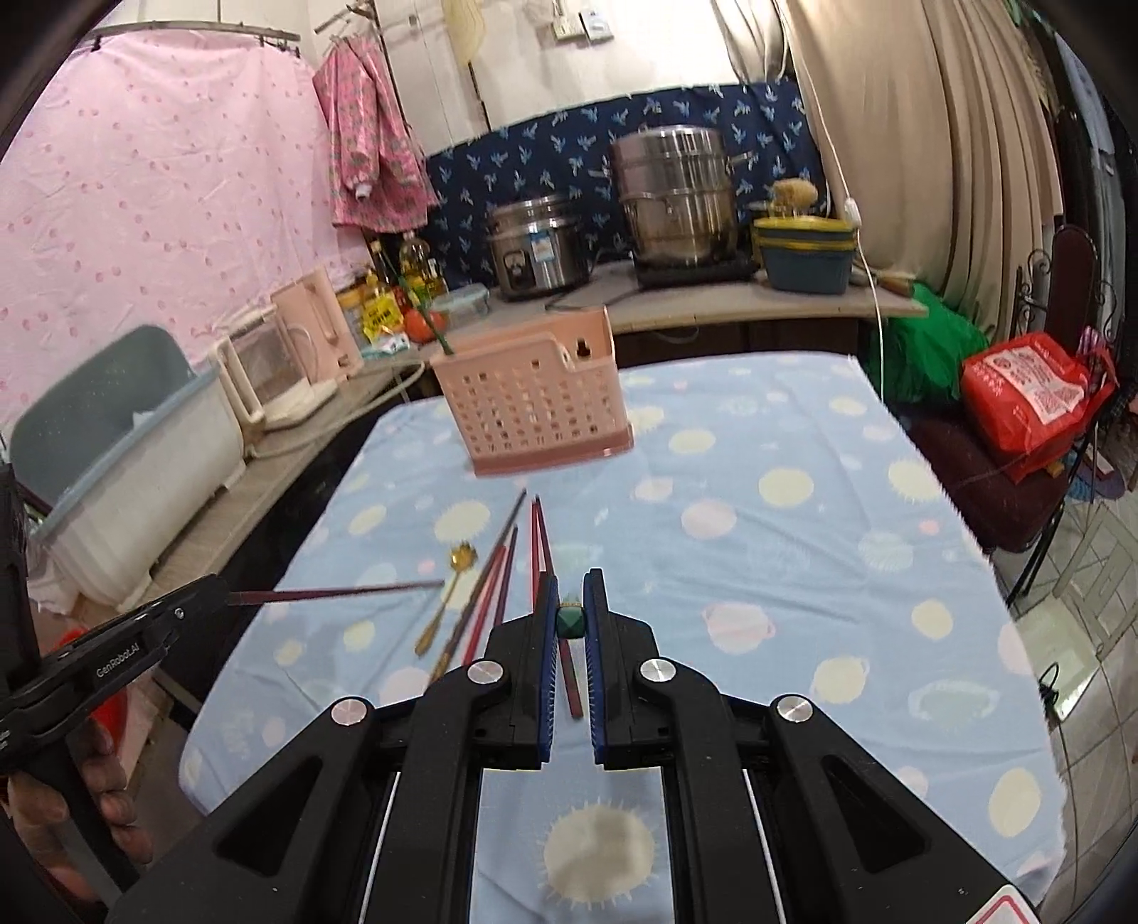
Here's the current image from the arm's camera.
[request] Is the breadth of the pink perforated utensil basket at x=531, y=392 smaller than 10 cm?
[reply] no
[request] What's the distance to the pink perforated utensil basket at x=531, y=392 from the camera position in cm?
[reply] 43.7
